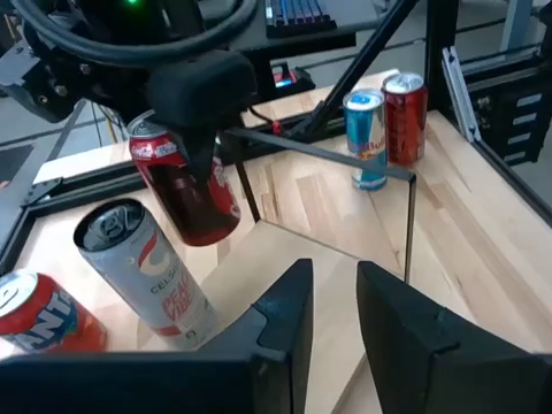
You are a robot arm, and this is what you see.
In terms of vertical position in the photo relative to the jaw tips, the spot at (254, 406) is further down.
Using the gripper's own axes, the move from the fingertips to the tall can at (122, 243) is 13.7 centimeters left, 5.6 centimeters down and 14.2 centimeters forward.
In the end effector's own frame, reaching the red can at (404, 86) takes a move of 12.4 centimeters right, 4.2 centimeters up and 42.1 centimeters forward.
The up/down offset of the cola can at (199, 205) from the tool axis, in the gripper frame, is 5.2 centimeters down.
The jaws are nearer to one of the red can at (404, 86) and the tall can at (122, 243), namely the tall can.
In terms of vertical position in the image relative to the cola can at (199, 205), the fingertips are further down.
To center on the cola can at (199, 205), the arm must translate left.
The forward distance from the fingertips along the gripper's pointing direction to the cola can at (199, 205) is 21.3 centimeters.
